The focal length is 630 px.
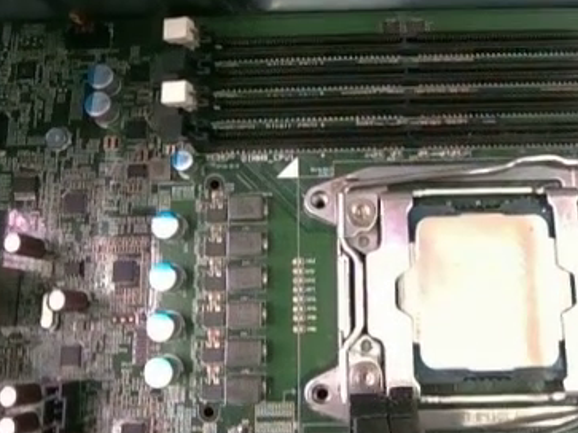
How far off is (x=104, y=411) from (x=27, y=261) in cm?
5.0

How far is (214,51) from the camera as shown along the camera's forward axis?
195 mm

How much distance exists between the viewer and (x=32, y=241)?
0.192 metres

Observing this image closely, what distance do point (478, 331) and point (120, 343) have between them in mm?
103

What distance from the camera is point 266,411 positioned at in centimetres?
18.3

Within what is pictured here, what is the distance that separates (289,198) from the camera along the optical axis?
19.2cm

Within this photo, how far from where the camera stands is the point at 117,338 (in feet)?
0.626

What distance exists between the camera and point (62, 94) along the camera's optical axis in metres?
0.205

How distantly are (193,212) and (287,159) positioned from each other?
0.107ft

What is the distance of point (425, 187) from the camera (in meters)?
0.185

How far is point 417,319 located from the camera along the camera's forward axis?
0.579 ft

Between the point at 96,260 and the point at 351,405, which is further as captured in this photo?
the point at 96,260

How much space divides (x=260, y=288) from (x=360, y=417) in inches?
1.99

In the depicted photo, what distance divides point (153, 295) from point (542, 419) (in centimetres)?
11.6

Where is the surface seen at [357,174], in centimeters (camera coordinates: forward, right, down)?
(19.0, 2.1, -1.3)

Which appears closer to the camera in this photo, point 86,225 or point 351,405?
point 351,405

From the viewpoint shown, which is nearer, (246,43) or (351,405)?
(351,405)

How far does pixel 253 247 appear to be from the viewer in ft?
0.608

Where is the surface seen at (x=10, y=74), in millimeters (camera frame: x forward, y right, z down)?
(208, -89, -46)

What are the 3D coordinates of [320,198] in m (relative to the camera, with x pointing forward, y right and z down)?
(0.192, 0.010, -0.006)

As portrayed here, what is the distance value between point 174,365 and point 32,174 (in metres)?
0.075
